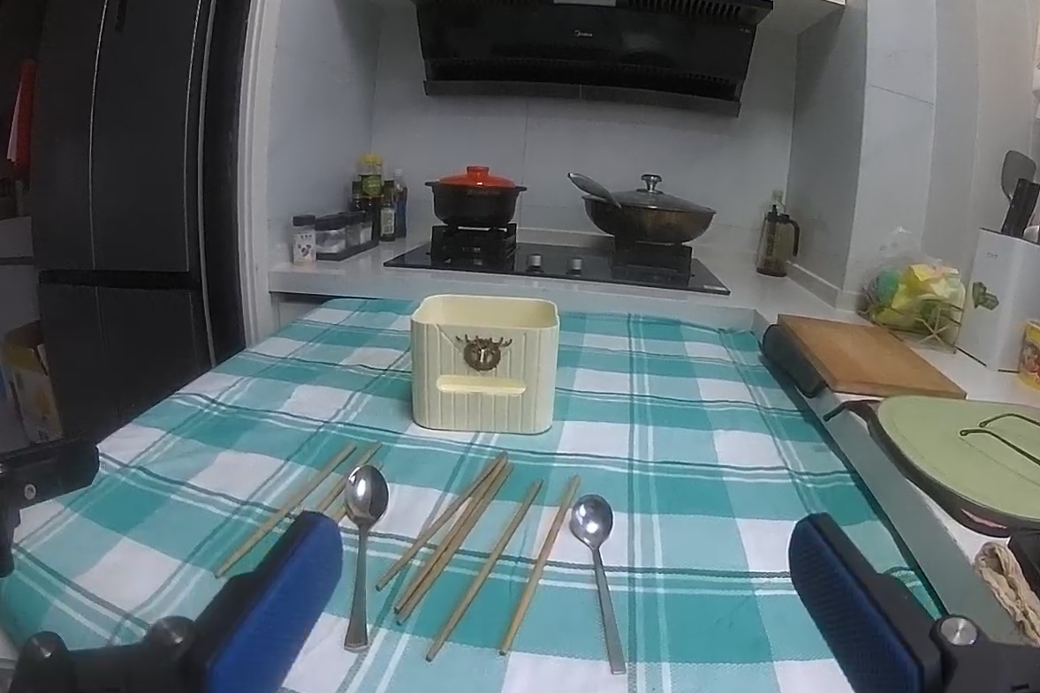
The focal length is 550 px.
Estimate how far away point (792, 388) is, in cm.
78.1
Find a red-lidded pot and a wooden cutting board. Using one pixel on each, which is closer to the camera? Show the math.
Red-lidded pot: pixel (476, 199), depth ≈ 121.5 cm
Wooden cutting board: pixel (860, 358), depth ≈ 68.5 cm
Depths: 68.5 < 121.5
Closer to the camera: wooden cutting board
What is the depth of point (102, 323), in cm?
107.5
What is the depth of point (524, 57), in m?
1.265
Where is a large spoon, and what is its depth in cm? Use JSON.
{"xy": [589, 522], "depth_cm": 43.6}
